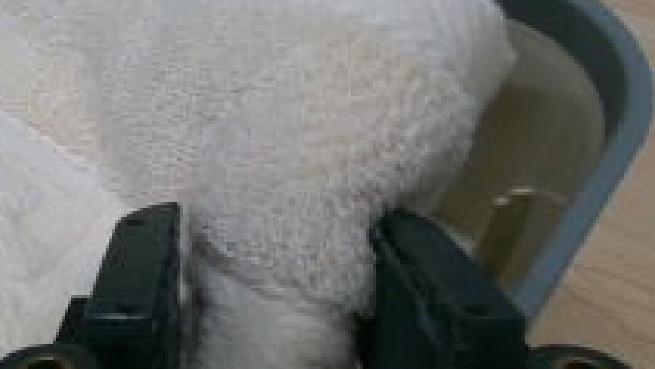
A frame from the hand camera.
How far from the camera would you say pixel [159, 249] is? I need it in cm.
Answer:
Approximately 8.5 cm.
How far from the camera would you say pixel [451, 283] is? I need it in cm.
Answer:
Approximately 8.1 cm.
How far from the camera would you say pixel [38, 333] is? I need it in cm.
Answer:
Approximately 10.2 cm.
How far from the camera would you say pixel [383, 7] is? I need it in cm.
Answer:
Approximately 10.7 cm.
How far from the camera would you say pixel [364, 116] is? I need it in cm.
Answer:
Approximately 9.9 cm.
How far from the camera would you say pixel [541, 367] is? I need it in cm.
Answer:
Approximately 7.2 cm.
